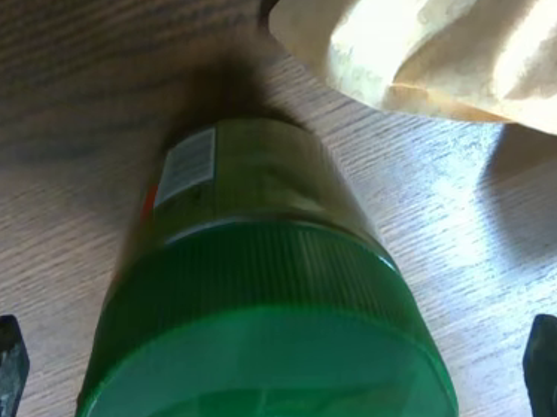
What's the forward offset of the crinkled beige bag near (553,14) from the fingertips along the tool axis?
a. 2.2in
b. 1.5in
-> b. 1.5in
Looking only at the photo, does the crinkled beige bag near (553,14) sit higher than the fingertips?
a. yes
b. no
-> a. yes
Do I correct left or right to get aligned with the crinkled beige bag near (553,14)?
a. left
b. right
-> b. right
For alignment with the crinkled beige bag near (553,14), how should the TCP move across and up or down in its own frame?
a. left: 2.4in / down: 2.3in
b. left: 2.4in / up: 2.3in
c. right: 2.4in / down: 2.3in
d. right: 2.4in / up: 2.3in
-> d. right: 2.4in / up: 2.3in
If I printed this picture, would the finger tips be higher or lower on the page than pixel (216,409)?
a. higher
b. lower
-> a. higher
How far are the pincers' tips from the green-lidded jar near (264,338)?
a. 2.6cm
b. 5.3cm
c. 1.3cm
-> a. 2.6cm
